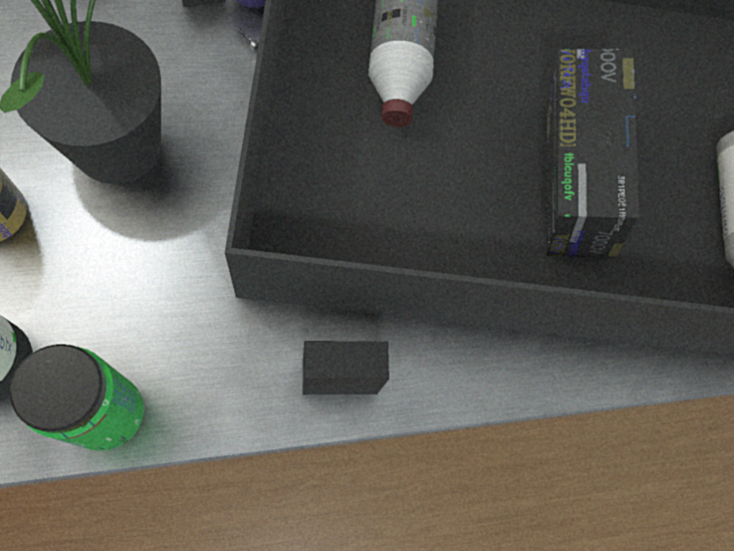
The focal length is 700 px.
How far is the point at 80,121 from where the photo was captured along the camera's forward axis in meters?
0.564

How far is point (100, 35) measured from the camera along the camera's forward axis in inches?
23.26

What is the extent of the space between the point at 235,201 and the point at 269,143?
0.543 ft

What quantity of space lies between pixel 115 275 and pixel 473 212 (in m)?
0.344

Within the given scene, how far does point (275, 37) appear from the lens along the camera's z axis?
677mm

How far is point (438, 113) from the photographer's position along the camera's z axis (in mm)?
722

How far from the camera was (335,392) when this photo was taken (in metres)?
0.608

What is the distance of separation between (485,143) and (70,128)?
1.283ft

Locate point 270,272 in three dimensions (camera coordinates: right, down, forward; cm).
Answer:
(-7.8, -0.2, 56.3)

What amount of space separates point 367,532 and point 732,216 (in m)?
0.780

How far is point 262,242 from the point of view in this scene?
658 mm

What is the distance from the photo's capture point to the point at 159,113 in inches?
24.03

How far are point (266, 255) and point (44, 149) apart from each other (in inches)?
11.28

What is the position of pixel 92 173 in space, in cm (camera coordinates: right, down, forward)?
(-24.9, -9.2, 63.7)

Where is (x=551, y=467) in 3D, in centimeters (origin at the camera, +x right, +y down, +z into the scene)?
(32.7, 34.1, 123.6)

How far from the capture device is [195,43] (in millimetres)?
721

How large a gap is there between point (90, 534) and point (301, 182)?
773mm

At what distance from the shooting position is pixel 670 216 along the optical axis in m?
0.713
